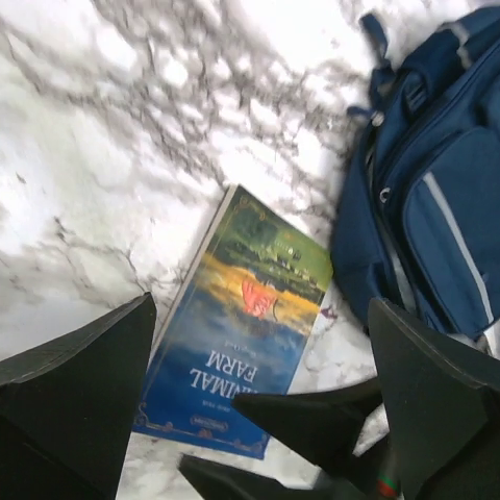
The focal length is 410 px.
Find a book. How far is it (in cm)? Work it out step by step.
Location: (240, 344)
Edges: (192, 443), (280, 217)
Span in the image = √((280 - 192)² + (443 - 217)²) = 243 px
Actual span ≈ 20.7 cm
Distance = focal length · actual span / span in the image = 410 · 20.7 / 243 = 34.9 cm
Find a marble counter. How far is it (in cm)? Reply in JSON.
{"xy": [78, 156], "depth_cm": 28.1}
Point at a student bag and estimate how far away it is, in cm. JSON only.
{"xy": [464, 198], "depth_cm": 43.5}
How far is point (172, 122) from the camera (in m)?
0.322
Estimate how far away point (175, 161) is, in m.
0.325
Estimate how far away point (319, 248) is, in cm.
41.2
